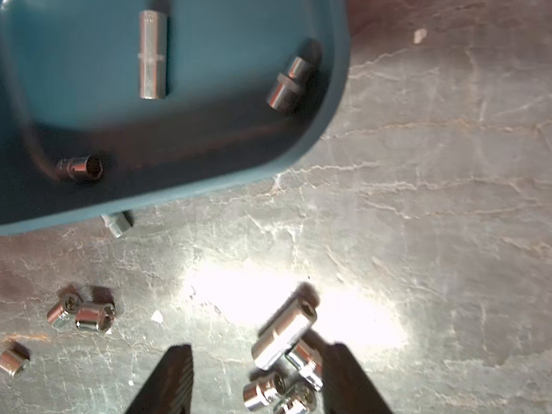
Would pushing the small socket @ [94, 315] to the left, as seen from the camera, move it toward the long chrome cylindrical socket @ [280, 336]? no
To keep the long chrome cylindrical socket @ [280, 336] from colliding with the small socket @ [94, 315], which sideways direction in the image should it not be moved, right or left? left
